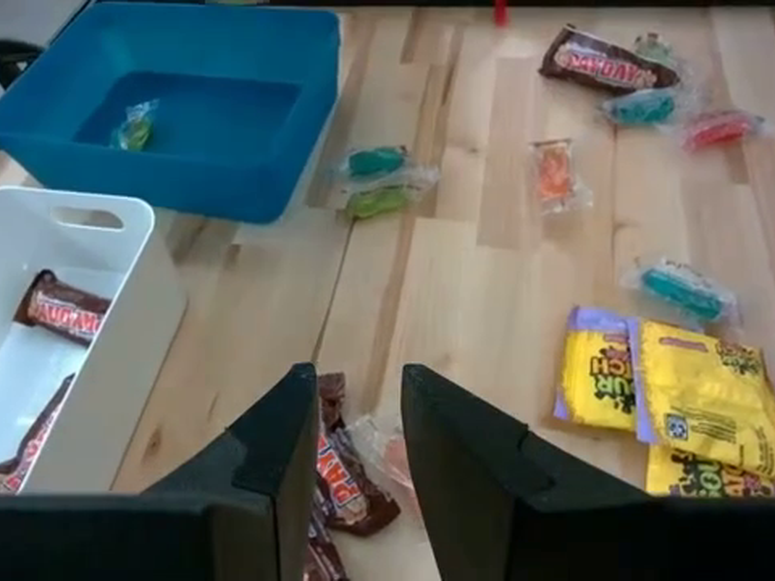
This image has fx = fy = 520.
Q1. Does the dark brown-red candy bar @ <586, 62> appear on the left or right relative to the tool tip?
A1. right

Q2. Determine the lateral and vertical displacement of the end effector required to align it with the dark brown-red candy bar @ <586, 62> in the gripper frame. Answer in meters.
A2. right by 0.209 m, up by 0.090 m

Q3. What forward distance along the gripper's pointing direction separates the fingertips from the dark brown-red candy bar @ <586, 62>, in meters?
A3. 0.361 m

